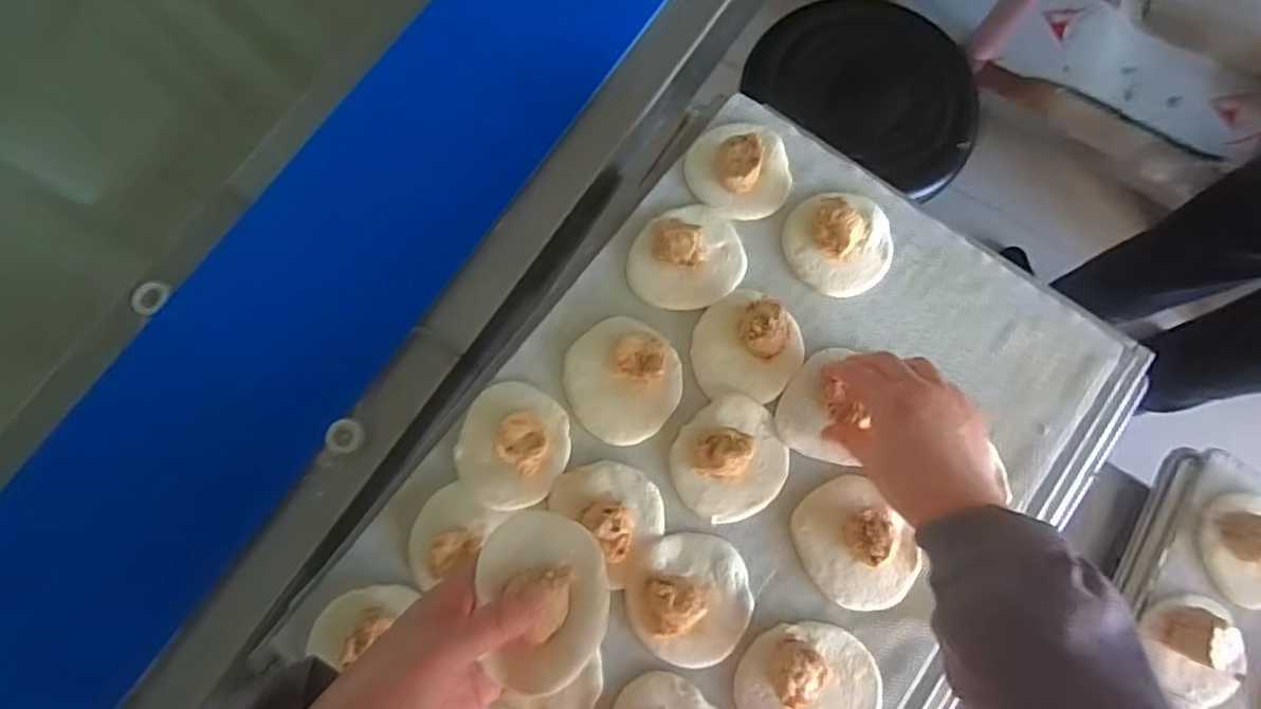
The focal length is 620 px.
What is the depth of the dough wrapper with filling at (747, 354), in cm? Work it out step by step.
Edges: (689, 349), (805, 349)
Actual size ~ 9.1 cm
Size in pixels = 805 - 689 = 116 px
Depth = focal length * actual size / size in pixels = 620 * 9.1 / 116 = 48.6 cm
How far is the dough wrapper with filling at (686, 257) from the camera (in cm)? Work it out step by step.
Edges: (625, 264), (748, 263)
Actual size ~ 10.0 cm
Size in pixels = sqrt((748 - 625)**2 + (264 - 263)**2) = 123 px
Depth = focal length * actual size / size in pixels = 620 * 10.0 / 123 = 50.4 cm
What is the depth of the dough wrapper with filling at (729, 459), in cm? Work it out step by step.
Edges: (676, 492), (776, 432)
Actual size ~ 8.8 cm
Size in pixels = sqrt((776 - 676)**2 + (492 - 432)**2) = 117 px
Depth = focal length * actual size / size in pixels = 620 * 8.8 / 117 = 46.6 cm
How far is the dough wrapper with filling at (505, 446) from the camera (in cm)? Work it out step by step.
Edges: (510, 380), (510, 511)
Actual size ~ 10.1 cm
Size in pixels = 511 - 380 = 131 px
Depth = focal length * actual size / size in pixels = 620 * 10.1 / 131 = 47.8 cm
